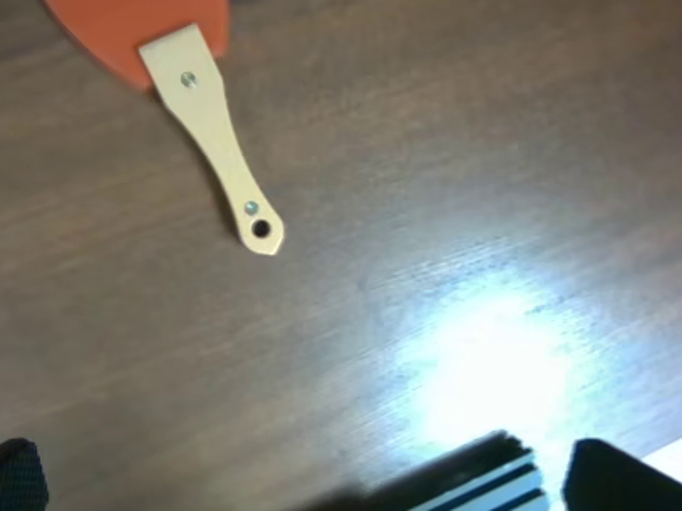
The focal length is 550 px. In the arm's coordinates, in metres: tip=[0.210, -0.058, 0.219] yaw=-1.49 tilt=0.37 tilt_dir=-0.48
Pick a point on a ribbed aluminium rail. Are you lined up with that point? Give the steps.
Ribbed aluminium rail: at (454, 505)
Spot straight below the gripper: (220, 280)
Error right in the picture ≈ 0.147 m
Error up in the picture ≈ -0.145 m
Picture right, in the arm's axes = (cos(yaw), sin(yaw)) = (cos(-1.49), sin(-1.49)) = (0.081, -0.997)
Picture up, in the arm's axes = (-sin(yaw), cos(yaw)) = (0.997, 0.081)
Move = error right × picture right + error up × picture up = 0.147 × (0.081, -0.997) + (-0.145) × (0.997, 0.081) = (-0.133, -0.158) m
New position = tip + move = (0.210, -0.058) + (-0.133, -0.158) = (0.077, -0.216) m
Length of the move = √((-0.133)² + (-0.158)²) = 0.207 m
Lined up (within 0.02 m)? 0.207 ≥ 0.02, so no
